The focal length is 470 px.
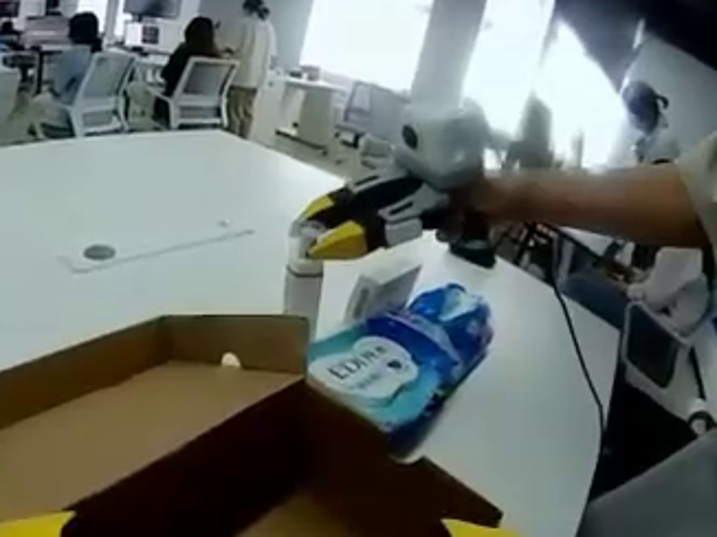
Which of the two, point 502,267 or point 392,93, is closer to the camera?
point 502,267

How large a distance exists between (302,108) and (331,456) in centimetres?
476.5

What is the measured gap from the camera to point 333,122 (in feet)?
15.047

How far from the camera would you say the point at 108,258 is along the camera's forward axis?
0.505m

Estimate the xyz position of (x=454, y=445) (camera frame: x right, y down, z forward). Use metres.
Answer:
(0.095, 0.161, 0.406)

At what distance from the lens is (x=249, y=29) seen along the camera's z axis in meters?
3.170

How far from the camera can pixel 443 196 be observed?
40.2 centimetres

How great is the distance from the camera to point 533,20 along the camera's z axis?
386.6cm

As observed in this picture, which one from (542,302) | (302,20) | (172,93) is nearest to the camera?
(542,302)

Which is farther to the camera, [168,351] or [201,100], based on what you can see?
[201,100]

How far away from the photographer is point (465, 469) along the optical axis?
380mm

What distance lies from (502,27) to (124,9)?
3.427 meters

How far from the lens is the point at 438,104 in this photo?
0.394m

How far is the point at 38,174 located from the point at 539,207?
2.618 feet

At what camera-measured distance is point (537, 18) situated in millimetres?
3834

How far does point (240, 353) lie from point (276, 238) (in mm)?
381

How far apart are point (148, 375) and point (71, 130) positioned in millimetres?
2459

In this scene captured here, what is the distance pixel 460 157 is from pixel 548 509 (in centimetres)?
32.2

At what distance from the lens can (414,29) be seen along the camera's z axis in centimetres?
441.8

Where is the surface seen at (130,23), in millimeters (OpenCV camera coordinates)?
(-1667, -2006, 2978)

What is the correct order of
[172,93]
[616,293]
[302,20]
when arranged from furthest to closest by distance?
[302,20]
[172,93]
[616,293]

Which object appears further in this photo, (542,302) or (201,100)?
(201,100)

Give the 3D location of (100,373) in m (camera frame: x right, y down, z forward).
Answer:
(-0.200, 0.081, 0.315)
